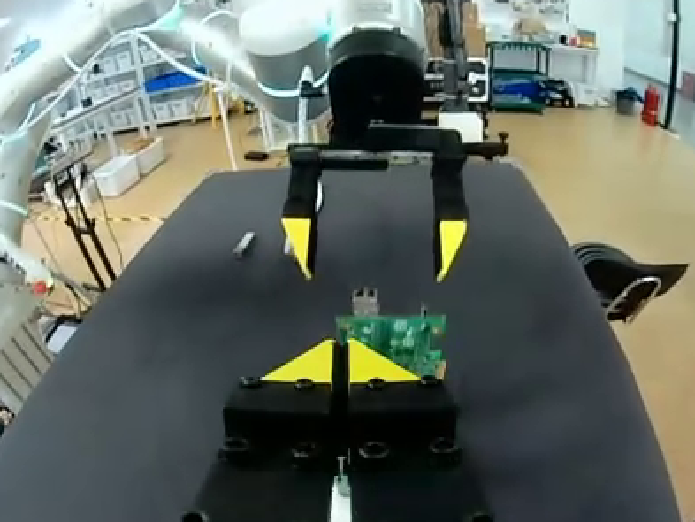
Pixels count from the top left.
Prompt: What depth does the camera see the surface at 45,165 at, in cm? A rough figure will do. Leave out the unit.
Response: 108

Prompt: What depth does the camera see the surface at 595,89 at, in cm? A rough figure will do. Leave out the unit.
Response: 344

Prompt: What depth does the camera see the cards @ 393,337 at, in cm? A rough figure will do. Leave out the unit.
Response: 22

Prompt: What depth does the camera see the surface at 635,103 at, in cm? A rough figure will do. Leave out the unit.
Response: 312

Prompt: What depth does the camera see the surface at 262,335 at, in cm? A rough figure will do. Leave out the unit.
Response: 41

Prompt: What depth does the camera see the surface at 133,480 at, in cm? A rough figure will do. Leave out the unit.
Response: 26

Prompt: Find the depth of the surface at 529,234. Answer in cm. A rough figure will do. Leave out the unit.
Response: 50

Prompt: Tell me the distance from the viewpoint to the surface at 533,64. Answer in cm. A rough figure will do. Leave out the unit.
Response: 343

